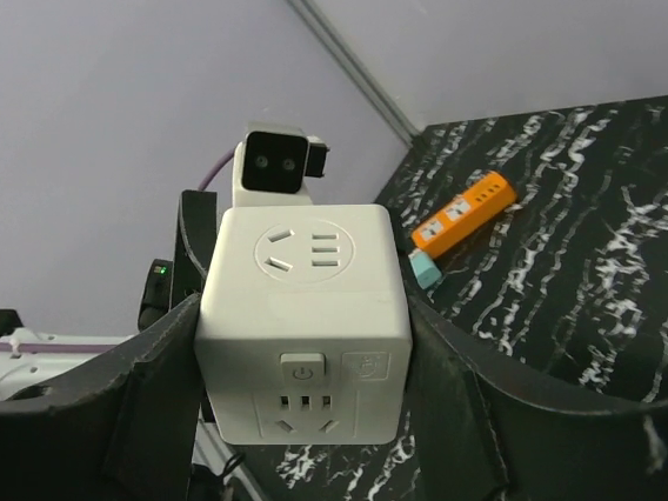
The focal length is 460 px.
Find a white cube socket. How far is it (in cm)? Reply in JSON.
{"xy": [302, 301], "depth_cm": 12.7}
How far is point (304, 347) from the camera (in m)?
0.120
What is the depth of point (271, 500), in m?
0.639
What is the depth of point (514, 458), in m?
0.066
